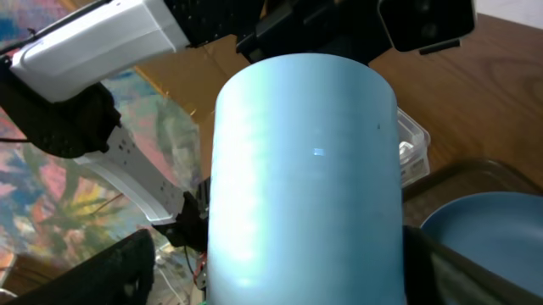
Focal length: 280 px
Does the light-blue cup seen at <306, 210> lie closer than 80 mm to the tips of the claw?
Yes.
